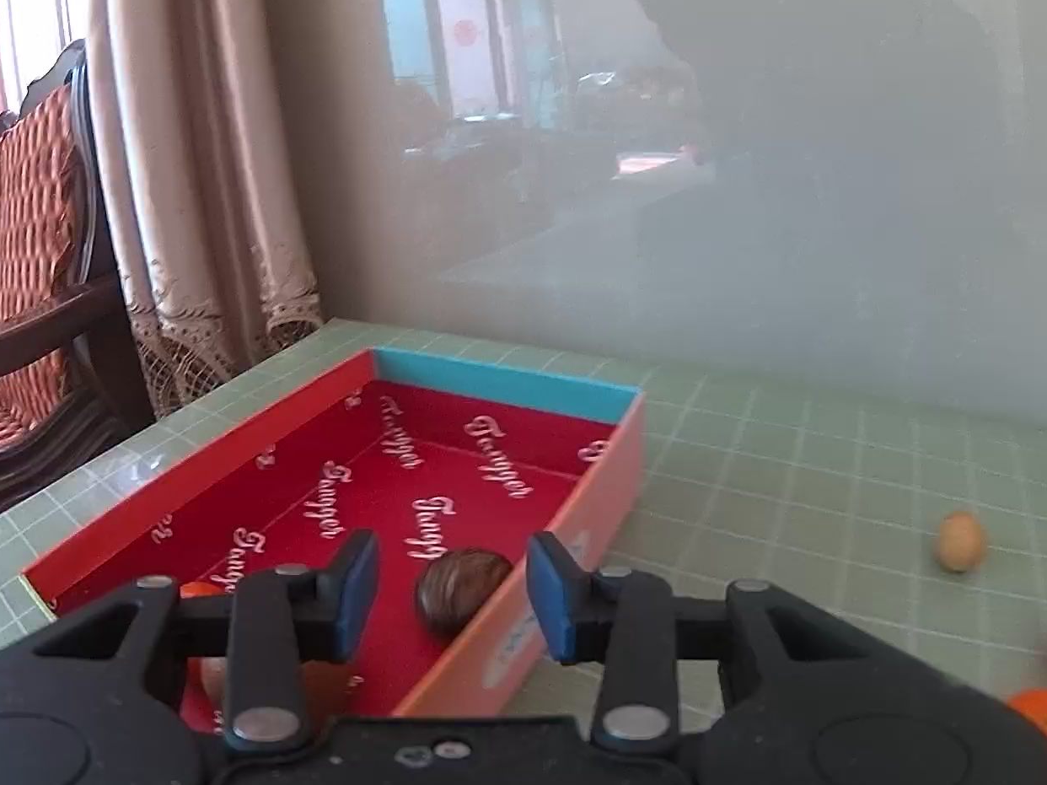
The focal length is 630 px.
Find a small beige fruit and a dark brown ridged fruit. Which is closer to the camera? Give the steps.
Small beige fruit: pixel (959, 540), depth ≈ 20.5 cm
Dark brown ridged fruit: pixel (464, 580), depth ≈ 22.8 cm
Compare the depths: 20.5 < 22.8
Closer to the camera: small beige fruit
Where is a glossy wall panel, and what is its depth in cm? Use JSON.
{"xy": [764, 161], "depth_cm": 36.4}
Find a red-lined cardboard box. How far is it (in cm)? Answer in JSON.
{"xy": [625, 448], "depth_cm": 26.3}
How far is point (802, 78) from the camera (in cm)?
32.3
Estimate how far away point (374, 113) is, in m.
0.538
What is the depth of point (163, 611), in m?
0.078
